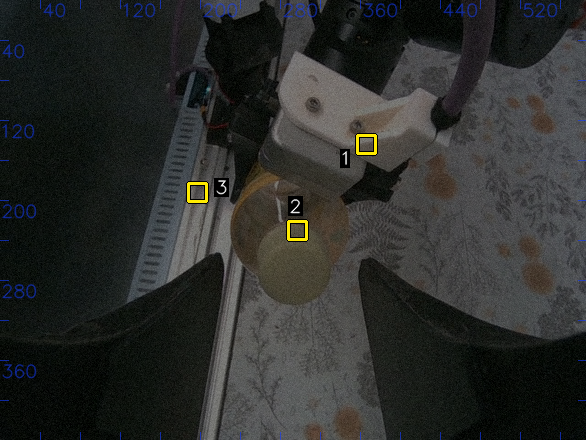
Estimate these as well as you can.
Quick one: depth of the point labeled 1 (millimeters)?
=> 138
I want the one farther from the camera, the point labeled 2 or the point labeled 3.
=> point labeled 3
